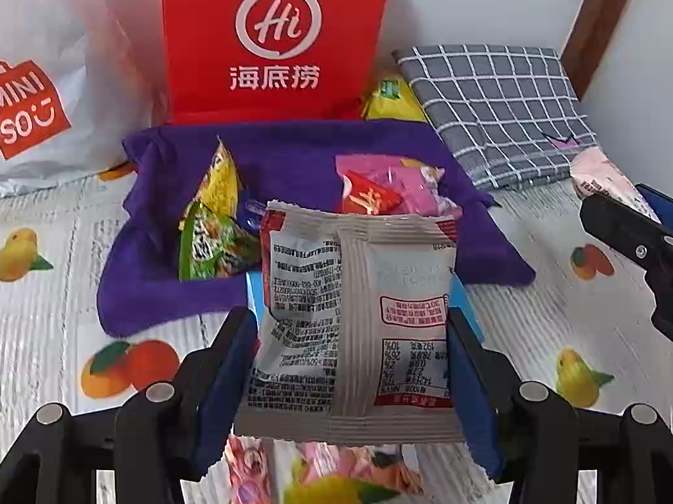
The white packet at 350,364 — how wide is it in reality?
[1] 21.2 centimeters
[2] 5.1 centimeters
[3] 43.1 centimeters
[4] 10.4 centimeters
[2]
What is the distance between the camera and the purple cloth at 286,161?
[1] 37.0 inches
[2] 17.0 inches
[2]
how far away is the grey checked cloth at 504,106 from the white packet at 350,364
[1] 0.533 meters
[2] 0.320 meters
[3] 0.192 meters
[1]
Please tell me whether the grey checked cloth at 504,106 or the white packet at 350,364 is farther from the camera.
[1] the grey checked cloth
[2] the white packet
[1]
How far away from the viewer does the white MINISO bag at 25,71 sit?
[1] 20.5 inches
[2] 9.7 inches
[2]
